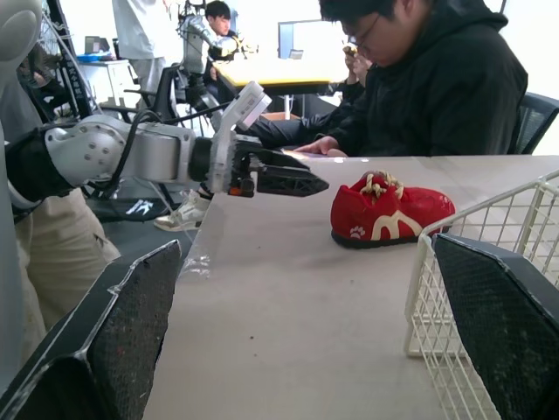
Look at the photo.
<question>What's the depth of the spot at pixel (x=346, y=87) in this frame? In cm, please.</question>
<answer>~115.1 cm</answer>
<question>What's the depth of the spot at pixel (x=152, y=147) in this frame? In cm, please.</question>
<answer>~33.5 cm</answer>
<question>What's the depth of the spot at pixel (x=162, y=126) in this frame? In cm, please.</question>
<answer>~35.1 cm</answer>
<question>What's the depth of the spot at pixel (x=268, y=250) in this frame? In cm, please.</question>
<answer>~38.8 cm</answer>
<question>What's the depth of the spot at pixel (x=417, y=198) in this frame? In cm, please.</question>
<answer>~39.3 cm</answer>
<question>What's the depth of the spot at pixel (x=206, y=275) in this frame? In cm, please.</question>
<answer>~35.0 cm</answer>
